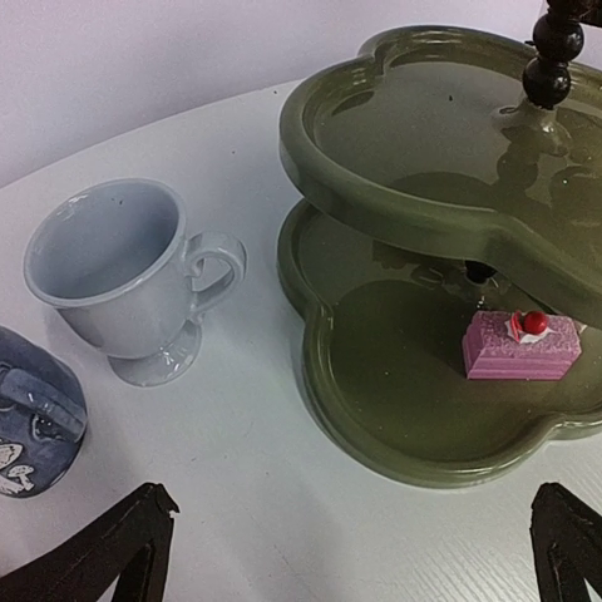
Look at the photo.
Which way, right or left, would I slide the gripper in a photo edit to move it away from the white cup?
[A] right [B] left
A
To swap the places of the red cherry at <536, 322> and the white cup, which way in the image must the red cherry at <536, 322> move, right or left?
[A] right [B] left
B
